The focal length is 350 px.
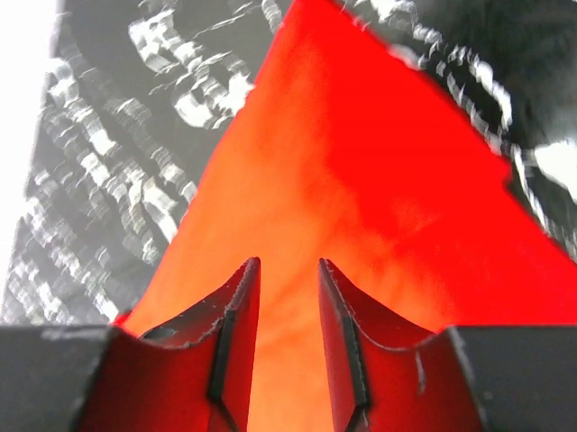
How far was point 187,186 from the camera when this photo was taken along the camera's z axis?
0.256 meters

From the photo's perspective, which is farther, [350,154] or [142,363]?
[350,154]

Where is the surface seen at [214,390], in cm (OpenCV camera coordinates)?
(-1.4, 3.1, 6.4)

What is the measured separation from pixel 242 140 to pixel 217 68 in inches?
1.69

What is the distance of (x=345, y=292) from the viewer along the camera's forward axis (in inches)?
4.05

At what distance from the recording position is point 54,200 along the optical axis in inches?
15.08

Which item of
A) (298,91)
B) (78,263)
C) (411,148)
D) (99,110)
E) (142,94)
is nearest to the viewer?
(411,148)

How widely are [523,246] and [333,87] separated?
0.366 ft

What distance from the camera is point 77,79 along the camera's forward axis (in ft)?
0.918

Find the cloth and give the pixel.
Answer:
[360, 180]

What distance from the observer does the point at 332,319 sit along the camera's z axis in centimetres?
10.2

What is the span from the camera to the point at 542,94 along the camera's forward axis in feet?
0.425

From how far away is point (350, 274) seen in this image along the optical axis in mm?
204

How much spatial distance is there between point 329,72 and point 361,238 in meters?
0.086

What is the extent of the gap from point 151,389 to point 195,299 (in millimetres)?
261

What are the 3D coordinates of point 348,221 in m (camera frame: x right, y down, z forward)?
(0.031, 0.001, 0.193)

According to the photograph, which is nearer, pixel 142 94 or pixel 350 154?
pixel 350 154

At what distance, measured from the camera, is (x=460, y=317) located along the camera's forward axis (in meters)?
0.176
